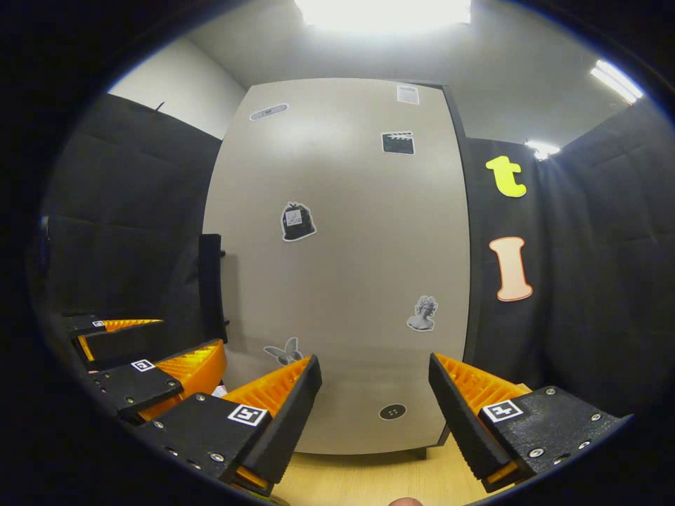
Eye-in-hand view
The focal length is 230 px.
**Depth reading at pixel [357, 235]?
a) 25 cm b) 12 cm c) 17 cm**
a)

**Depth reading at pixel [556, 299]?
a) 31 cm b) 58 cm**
b)

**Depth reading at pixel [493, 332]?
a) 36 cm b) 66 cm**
b)

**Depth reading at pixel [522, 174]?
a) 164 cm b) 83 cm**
b)

